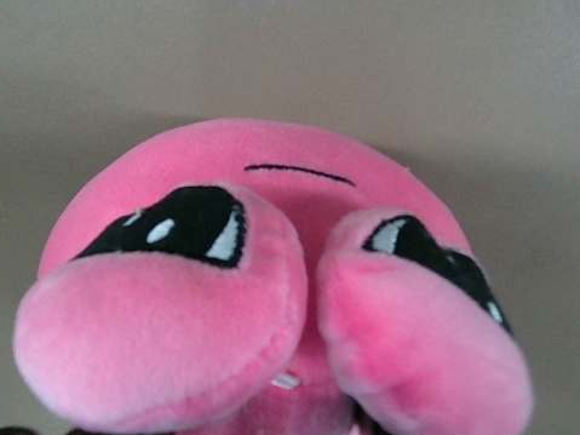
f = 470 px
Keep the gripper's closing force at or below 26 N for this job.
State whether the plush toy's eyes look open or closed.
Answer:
Open
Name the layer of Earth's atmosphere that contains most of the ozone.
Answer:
The stratosphere
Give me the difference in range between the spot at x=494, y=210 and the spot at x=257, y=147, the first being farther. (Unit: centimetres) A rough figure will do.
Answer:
10 cm
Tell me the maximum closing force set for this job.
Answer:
26 N
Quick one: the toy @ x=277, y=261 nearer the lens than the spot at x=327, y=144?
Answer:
yes
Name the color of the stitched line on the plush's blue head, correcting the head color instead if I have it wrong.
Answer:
Pink
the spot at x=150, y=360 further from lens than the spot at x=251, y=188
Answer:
no
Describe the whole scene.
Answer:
A soft plush character with a rounded head and two big bulging eye pieces fills much of the view. The eyes have black patches with white highlights, and a thin dark line is stitched above them. The background is a plain, dull grey-brown surface.
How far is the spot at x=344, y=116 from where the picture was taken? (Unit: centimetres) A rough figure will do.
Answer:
24 cm
